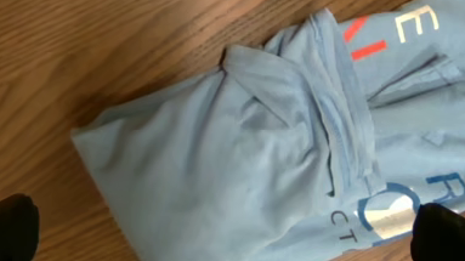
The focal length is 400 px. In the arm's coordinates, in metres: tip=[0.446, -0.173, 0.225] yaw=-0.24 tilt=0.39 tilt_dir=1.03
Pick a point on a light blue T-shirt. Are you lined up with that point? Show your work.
Light blue T-shirt: at (270, 166)
Going straight down, the gripper lands at: (192, 98)
Error right in the image ≈ 0.062 m
Error up in the image ≈ -0.056 m
Image right, in the arm's axes = (cos(yaw), sin(yaw)) = (cos(-0.24), sin(-0.24)) = (0.971, -0.238)
Image up, in the arm's axes = (-sin(yaw), cos(yaw)) = (0.238, 0.971)
Move = error right × image right + error up × image up = 0.062 × (0.971, -0.238) + (-0.056) × (0.238, 0.971) = (0.047, -0.069) m
Target = tip + move = (0.446, -0.173) + (0.047, -0.069) = (0.493, -0.242) m
Length of the move = √(0.047² + (-0.069)²) = 0.083 m
Lined up (within 0.02 m)? 0.083 ≥ 0.02, so no
